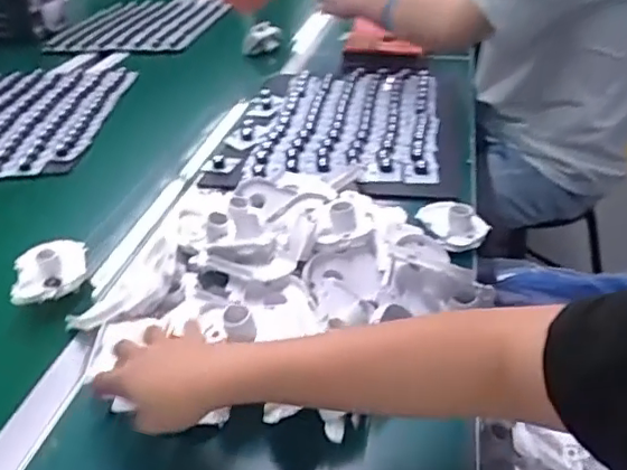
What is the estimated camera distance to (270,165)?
34.96 inches

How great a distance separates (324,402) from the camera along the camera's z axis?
0.443 metres

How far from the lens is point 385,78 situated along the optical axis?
1094 mm

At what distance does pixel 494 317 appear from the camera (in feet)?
1.395

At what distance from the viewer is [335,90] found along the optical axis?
107.8cm

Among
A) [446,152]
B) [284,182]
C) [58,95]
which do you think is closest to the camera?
[284,182]

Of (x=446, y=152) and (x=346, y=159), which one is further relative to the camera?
(x=446, y=152)

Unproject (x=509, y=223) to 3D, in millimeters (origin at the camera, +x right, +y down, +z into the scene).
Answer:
(374, -22, 1212)

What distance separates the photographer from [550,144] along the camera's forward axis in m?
1.125

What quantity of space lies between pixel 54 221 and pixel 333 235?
0.517m

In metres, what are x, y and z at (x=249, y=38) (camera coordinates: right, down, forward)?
(-0.132, -0.403, 1.307)

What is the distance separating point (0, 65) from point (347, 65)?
0.840 m

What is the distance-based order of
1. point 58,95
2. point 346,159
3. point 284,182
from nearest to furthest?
1. point 284,182
2. point 346,159
3. point 58,95

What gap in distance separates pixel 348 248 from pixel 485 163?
0.619 meters

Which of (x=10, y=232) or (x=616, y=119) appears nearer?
(x=10, y=232)

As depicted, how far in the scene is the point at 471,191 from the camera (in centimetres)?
86.2

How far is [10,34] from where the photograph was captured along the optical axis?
4.579 ft

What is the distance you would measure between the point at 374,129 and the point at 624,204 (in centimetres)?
59.1

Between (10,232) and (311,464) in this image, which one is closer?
(311,464)

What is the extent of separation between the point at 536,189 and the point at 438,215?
50.7cm

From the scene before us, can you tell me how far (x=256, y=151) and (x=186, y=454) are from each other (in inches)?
19.47

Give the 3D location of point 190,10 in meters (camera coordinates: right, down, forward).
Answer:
(-0.300, -0.549, 1.559)

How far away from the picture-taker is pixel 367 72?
112.1cm
